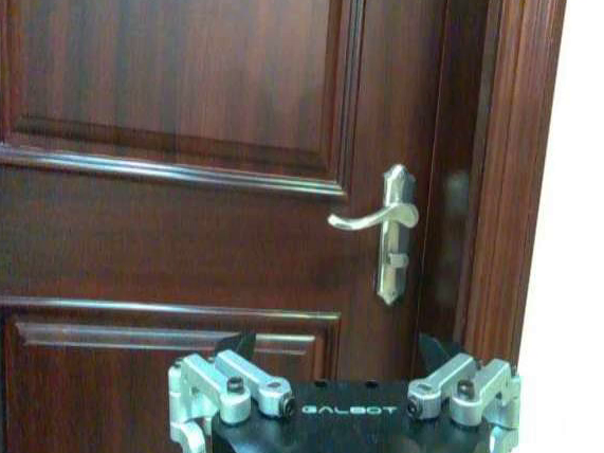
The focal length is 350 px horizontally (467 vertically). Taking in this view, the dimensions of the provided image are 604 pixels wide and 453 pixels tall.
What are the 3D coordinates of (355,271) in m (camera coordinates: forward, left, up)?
(0.467, -0.075, -0.046)

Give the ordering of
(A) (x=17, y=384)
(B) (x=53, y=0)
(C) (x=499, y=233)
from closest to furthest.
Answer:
(C) (x=499, y=233) → (B) (x=53, y=0) → (A) (x=17, y=384)

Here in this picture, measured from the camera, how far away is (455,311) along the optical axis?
0.394 meters

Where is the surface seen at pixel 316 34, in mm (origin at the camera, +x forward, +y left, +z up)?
(434, -19, 183)

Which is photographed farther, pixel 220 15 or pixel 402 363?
pixel 402 363

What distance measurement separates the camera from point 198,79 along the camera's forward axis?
16.78 inches

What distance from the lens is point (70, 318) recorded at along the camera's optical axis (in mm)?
438

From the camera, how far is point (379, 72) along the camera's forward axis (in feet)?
1.462

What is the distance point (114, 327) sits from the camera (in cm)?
44.4

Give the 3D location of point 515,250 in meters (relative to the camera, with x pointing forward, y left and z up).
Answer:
(0.365, -0.237, -0.020)

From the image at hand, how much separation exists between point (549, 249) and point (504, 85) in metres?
0.160

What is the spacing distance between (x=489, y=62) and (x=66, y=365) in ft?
1.877

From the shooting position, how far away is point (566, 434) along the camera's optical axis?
1.364 ft

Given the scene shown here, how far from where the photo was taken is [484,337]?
1.228 feet

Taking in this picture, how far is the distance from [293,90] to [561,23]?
300 millimetres

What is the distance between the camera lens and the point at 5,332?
0.435m

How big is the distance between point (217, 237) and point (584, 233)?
17.80 inches

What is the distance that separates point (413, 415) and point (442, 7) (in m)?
0.446

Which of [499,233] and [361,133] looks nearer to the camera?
[499,233]

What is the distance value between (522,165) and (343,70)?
0.745ft

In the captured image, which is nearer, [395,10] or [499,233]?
[499,233]

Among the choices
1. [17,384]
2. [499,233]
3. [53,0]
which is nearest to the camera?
[499,233]

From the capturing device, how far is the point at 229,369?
143 mm
